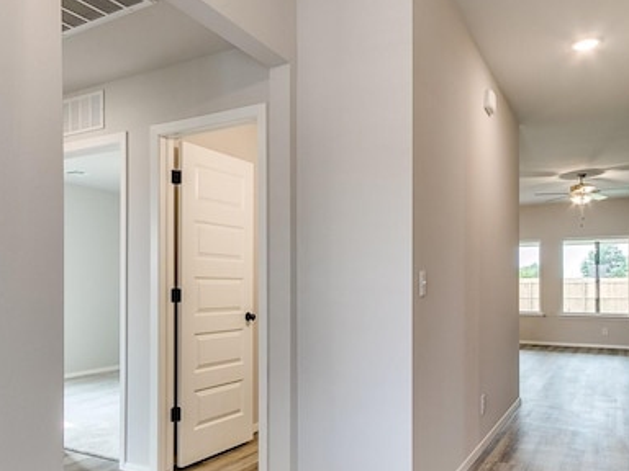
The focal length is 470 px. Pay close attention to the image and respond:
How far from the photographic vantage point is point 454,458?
102 inches

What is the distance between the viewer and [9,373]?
1376 millimetres

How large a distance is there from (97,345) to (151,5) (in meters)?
5.80

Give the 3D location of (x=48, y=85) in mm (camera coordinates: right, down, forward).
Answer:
(-730, -411, 1520)

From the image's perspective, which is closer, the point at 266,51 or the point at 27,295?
the point at 27,295

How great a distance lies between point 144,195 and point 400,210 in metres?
1.85

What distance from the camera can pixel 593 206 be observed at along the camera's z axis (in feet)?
26.9

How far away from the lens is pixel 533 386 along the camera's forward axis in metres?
5.12

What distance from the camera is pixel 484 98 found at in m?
3.32

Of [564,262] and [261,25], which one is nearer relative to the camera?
[261,25]

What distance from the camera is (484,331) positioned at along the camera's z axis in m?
3.25

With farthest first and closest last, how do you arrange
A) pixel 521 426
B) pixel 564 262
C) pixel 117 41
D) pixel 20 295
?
1. pixel 564 262
2. pixel 521 426
3. pixel 117 41
4. pixel 20 295

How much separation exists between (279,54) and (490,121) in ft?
6.03

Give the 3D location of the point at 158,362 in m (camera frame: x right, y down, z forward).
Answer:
(-0.95, 0.81, 3.09)

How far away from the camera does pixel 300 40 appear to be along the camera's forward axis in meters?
2.60

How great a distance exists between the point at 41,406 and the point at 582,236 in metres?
8.94

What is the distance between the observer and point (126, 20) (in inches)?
111

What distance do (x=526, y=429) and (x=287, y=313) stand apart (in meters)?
2.48

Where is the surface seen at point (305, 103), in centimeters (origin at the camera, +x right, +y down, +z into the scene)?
(-2, -67, 255)

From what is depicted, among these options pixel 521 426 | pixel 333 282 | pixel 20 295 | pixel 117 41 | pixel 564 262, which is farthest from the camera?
pixel 564 262

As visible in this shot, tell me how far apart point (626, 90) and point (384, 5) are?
2.64 m

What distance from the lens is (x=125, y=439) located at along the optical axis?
10.6 ft

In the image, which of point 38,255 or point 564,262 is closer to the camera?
point 38,255
